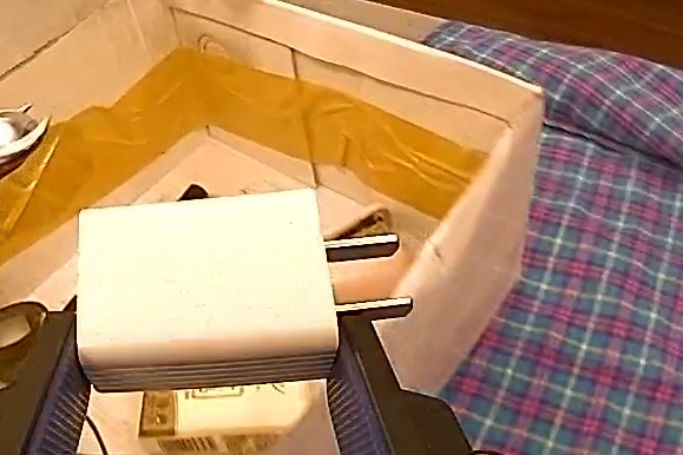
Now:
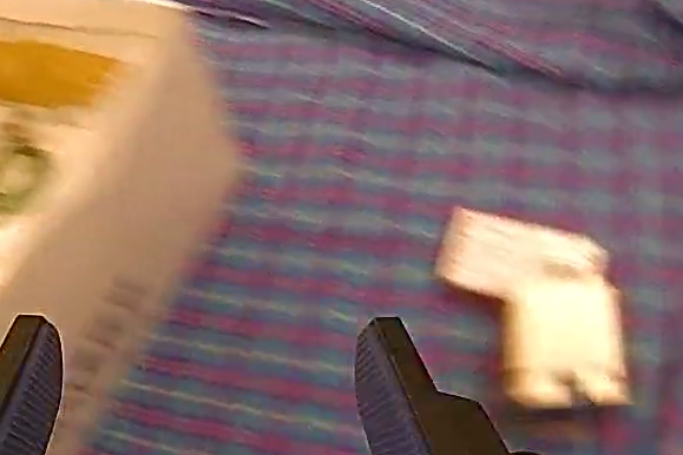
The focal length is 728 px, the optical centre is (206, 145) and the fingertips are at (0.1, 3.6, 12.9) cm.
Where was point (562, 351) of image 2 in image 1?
out of view
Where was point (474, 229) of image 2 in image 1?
out of view
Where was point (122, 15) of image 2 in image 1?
[453, 80]
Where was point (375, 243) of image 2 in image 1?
[644, 384]
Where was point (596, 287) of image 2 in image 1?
out of view
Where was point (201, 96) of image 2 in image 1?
[525, 189]
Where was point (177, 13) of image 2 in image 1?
[539, 98]
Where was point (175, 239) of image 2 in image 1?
[454, 345]
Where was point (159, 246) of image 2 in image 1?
[442, 350]
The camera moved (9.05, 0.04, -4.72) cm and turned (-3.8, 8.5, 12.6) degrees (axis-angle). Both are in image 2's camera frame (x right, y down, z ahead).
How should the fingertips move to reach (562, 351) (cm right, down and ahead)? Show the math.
Match in image 1: out of view, so can't triangulate
Depth: about 24.5 cm
Right of the camera: about 13.5 cm
Down from the camera: about 7.9 cm
From the fingertips = (right, down, depth) - fingertips = (13.5, 7.9, 24.5) - (0.1, 3.6, 12.9) = (13.4, 4.3, 11.6) cm
Between the fingers? no
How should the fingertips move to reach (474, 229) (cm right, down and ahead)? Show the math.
Match in image 1: out of view, so can't triangulate
Depth: about 32.3 cm
Right of the camera: about 12.6 cm
Down from the camera: about 4.0 cm
From the fingertips = (right, down, depth) - fingertips = (12.6, 4.0, 32.3) - (0.1, 3.6, 12.9) = (12.5, 0.4, 19.4) cm
Between the fingers? no
